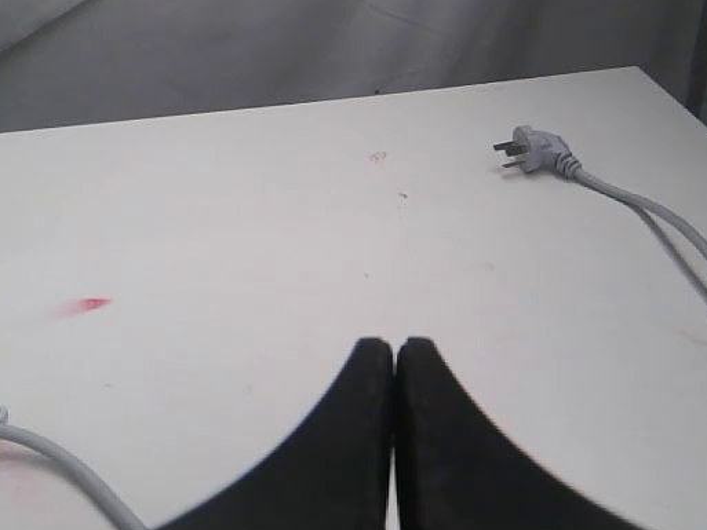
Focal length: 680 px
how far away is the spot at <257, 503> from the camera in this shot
0.067 m
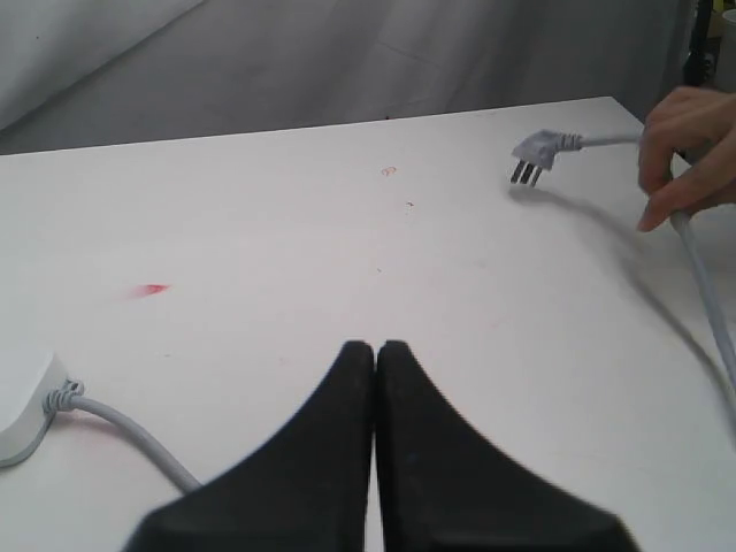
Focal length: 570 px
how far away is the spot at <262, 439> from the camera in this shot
0.313 m
